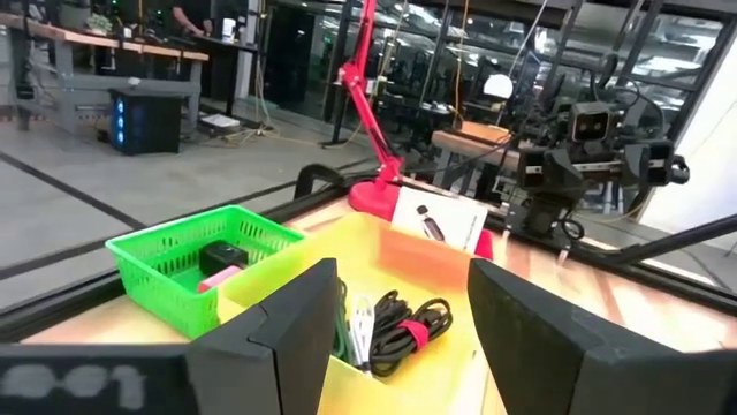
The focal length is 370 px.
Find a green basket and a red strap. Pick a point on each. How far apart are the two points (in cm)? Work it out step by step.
Green basket: at (157, 251), depth ≈ 35.5 cm
Red strap: at (416, 327), depth ≈ 34.9 cm
Offset in the image plane ≈ 25.7 cm
Depth offset = 35.5 − 34.9 = 0.6 cm
Straight-line distance = √(offset in the image plane² + depth offset²) = √(25.7² + 0.6²) = 25.7 cm
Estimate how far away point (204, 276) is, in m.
0.39
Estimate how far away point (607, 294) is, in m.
0.59
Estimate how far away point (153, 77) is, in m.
3.31
